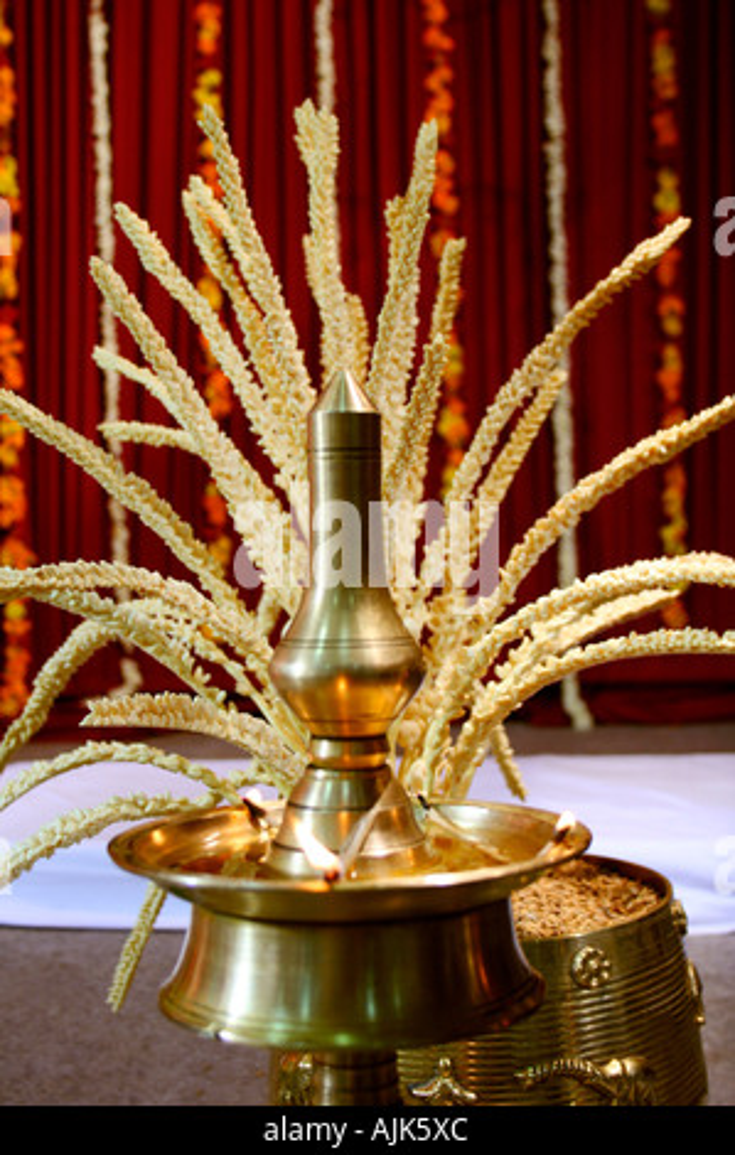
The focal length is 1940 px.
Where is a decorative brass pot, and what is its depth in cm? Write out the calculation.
Position in the image: (573, 1028)
Endpoints: (283, 1102), (696, 984)
Span in the image = sqrt((696 - 283)**2 + (1102 - 984)**2) = 430 px
True span ~ 29.6 cm
Depth = focal length * true span / span in the image = 1940 * 29.6 / 430 = 133.5 cm
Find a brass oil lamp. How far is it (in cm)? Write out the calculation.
Position in the image: (347, 839)
Endpoints: (342, 372), (352, 1099)
Span in the image = sqrt((352 - 342)**2 + (1099 - 372)**2) = 727 px
True span ~ 39.2 cm
Depth = focal length * true span / span in the image = 1940 * 39.2 / 727 = 104.6 cm
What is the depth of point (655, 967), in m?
1.392
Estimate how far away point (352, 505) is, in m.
1.052
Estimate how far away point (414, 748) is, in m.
1.438
